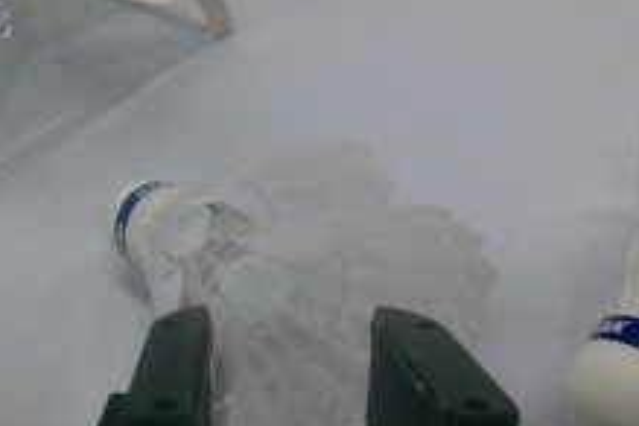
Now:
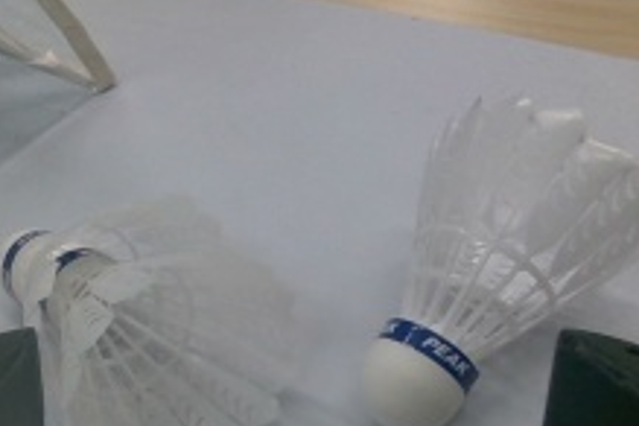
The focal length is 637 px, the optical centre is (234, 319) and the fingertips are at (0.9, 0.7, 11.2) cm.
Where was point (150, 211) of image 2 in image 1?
[311, 161]
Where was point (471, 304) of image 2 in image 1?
out of view
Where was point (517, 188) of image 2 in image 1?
out of view
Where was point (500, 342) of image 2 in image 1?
out of view
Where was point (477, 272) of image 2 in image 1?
out of view
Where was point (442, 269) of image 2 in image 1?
out of view
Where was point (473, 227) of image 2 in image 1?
out of view
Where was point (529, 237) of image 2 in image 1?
out of view
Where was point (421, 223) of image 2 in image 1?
out of view
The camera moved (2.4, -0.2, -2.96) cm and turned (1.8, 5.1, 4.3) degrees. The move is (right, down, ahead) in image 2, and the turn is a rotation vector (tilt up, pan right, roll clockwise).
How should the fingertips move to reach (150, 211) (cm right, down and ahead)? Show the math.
Match in image 1: (311, 161)
Lens distortion: small
With the camera's turn undone = (311, 161) rotated by (-1.8, -5.1, -4.3) degrees = (243, 180)
Disparity in x = 243 − 150 = 93 px
Pixels from centre = 243 − 234 = 9 px
Depth = (focal length × move right − pixels from centre × move ahead) / disparity = (637 × 2.4 − 9 × (-2.96)) / 93 = (1528.8 − (-26.64)) / 93 = 1555.44 / 93 = 16.7 cm
Right of the camera = (x − centre x) × depth / focal length = (150 − 234) × 16.7 / 637 = -2.2 cm
Down from the camera = (y − centre y) × depth / focal length = (211 − 319) × 16.7 / 637 = -2.8 cm
From the fingertips = (right, down, depth) − fingertips = (-2.2, -2.8, 16.7) − (0.9, 0.7, 11.2) = (-3.1, -3.5, 5.5) cm
Between the fingers? no
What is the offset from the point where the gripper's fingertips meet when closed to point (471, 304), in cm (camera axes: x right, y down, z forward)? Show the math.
Match in image 1: out of view, so can't triangulate
Depth by eye ≈ 15.1 cm
Right of the camera = (x − centre x) × depth / focal length = (471 − 234) × 15.1 / 637 = 5.6 cm
Down from the camera = (y − centre y) × depth / focal length = (304 − 319) × 15.1 / 637 = -0.4 cm
From the fingertips = (right, down, depth) − fingertips = (5.6, -0.4, 15.1) − (0.9, 0.7, 11.2) = (4.7, -1.1, 3.9) cm
Between the fingers? no
